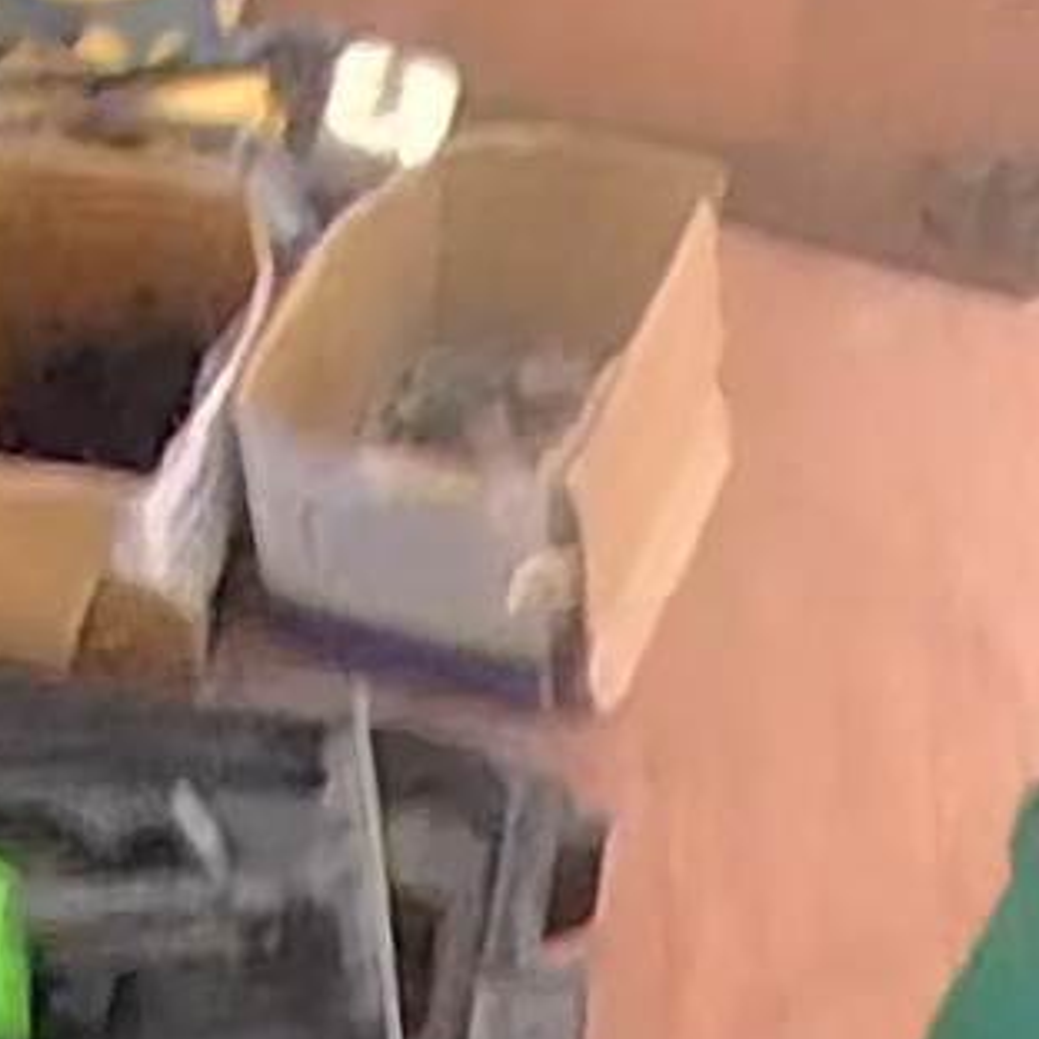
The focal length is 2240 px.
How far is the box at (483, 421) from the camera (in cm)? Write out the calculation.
Edge pixels: (494, 122), (494, 694)
True size ≈ 17.3 cm
Apparent size = 694 - 122 = 572 px
Depth = focal length × true size / apparent size = 2240 × 17.3 / 572 = 67.7 cm
